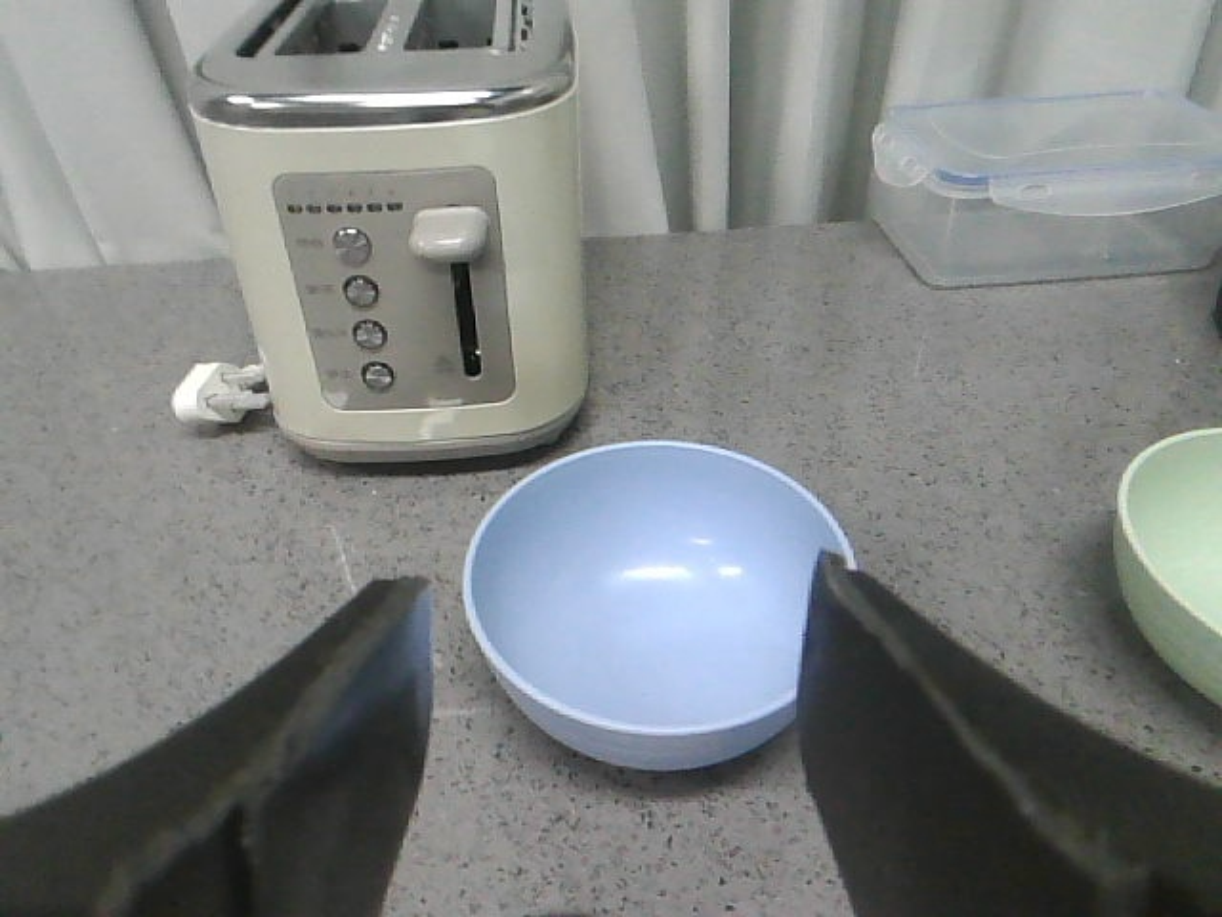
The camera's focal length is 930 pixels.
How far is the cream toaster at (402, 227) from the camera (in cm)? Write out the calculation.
Physical span ~ 13.9 cm
Edges: (227, 235), (578, 220)
Apparent span = sqrt((578 - 227)**2 + (235 - 220)**2) = 351 px
Depth = focal length * physical span / apparent span = 930 * 13.9 / 351 = 36.8 cm
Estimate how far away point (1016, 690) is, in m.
0.085
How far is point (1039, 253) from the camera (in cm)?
56.0
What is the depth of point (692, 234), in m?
0.647
